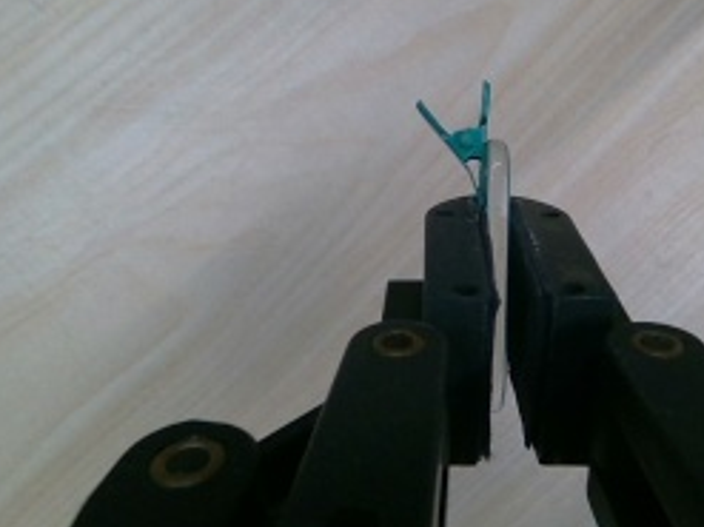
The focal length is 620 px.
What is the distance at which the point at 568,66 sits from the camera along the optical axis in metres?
0.173

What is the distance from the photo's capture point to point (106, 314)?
0.181 m

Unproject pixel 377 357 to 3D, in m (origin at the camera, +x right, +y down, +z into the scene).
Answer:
(0.003, 0.011, 0.075)

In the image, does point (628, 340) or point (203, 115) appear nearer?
point (628, 340)

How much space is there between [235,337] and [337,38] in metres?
0.089

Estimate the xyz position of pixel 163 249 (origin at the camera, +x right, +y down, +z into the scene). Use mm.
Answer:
(-51, -4, 181)

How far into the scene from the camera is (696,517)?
0.050 meters

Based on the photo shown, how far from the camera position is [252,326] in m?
0.179

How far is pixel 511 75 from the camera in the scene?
17.4cm

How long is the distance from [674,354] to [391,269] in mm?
110

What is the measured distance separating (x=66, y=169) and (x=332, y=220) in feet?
0.242

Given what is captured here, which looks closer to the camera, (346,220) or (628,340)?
(628,340)

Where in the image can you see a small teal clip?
(466, 135)

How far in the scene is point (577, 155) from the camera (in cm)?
17.2

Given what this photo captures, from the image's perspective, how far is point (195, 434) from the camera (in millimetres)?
68

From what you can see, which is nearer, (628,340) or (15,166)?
(628,340)

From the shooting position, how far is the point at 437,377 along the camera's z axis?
2.77 inches
